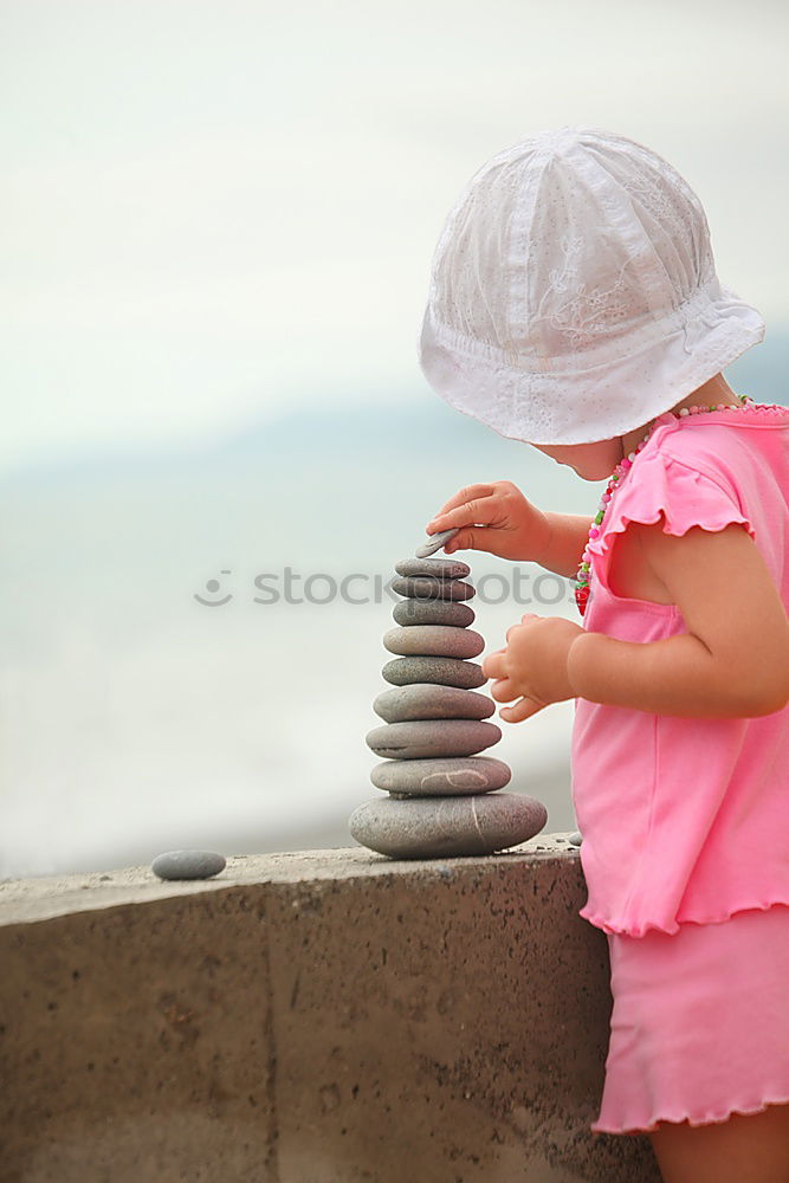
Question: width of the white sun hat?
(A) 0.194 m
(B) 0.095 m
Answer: A

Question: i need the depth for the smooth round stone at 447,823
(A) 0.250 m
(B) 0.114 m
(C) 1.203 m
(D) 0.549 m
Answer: C

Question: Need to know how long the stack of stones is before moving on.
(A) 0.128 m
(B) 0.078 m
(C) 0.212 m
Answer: C

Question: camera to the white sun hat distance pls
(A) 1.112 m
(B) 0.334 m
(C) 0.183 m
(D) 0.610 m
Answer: A

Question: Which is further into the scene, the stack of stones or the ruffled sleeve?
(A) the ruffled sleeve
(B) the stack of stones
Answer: B

